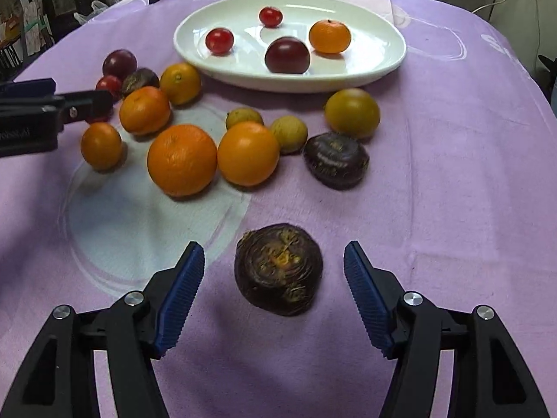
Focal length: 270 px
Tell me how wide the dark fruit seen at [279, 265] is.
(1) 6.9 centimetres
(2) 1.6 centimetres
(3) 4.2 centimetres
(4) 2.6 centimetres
(3) 4.2 centimetres
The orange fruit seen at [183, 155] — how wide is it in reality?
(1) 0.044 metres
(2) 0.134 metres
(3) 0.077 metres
(1) 0.044 metres
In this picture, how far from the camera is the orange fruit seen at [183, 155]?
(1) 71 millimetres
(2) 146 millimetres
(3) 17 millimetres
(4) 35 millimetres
(2) 146 millimetres
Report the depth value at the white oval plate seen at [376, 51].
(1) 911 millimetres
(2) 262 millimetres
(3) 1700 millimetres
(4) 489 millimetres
(2) 262 millimetres
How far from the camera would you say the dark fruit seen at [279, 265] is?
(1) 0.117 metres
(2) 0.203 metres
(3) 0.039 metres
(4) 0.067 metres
(1) 0.117 metres
